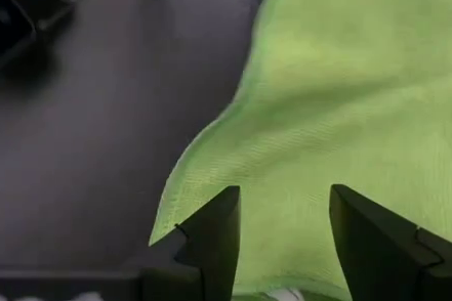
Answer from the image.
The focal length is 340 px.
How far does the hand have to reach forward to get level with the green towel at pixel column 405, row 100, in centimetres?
Looks like 7.5 cm.

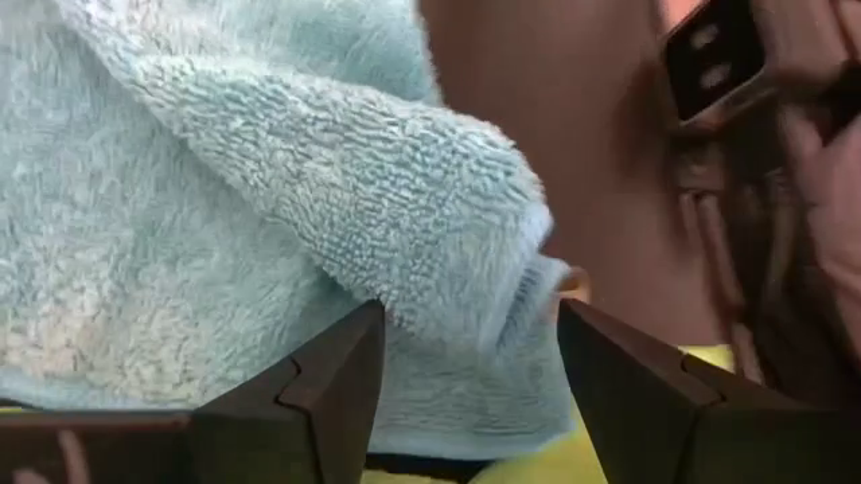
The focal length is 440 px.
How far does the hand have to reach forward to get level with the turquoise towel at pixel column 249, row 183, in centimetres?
Looks like 1.9 cm.

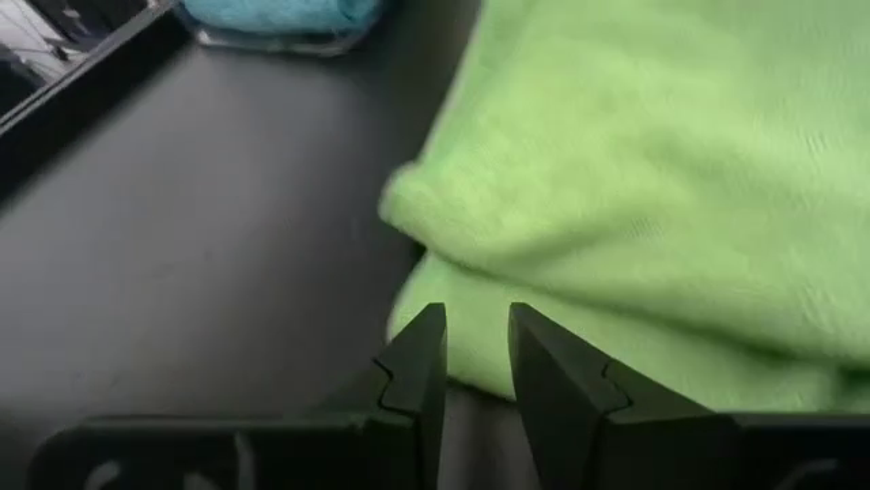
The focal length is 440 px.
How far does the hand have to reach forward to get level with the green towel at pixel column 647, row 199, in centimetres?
Looks like 5.3 cm.

